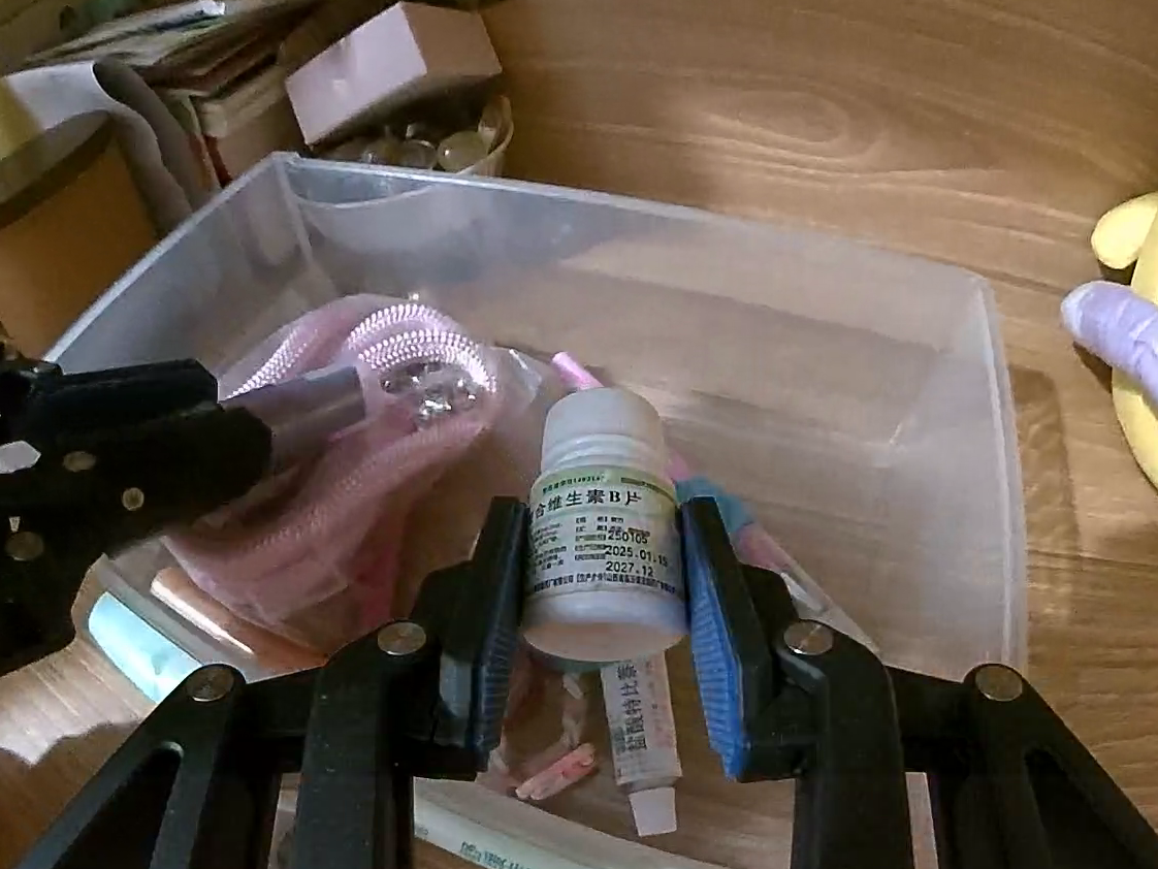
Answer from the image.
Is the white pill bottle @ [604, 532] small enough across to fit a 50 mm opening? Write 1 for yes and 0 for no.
1
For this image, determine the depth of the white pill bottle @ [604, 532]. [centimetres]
about 10.6 cm
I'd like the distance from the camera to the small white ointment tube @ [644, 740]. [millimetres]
about 132 mm
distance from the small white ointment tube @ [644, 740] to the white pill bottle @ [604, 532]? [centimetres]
about 6.7 cm
